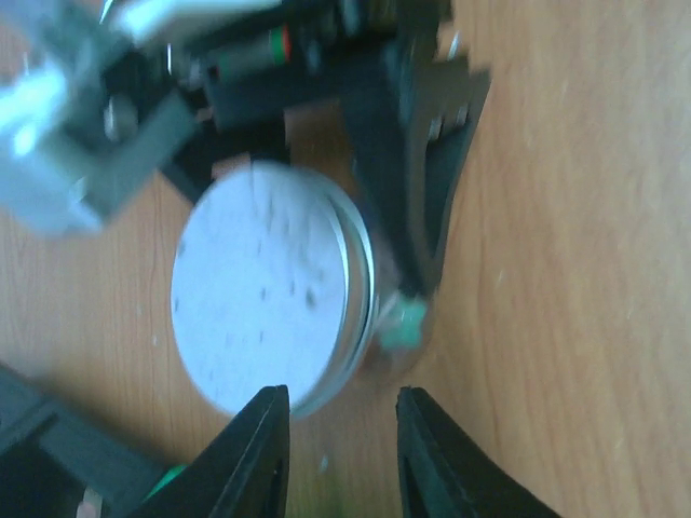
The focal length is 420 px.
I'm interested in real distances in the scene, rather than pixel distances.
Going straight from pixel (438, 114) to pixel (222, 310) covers 3.6 in.
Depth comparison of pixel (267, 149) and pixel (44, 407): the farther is pixel (44, 407).
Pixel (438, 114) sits 4.5 in from the camera.
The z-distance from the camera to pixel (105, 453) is 8.9 in.
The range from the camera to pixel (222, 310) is 5.6 in.
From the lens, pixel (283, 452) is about 3.5 in away.
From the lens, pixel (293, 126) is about 8.6 in away.
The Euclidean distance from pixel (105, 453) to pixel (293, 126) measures 8.0 in.
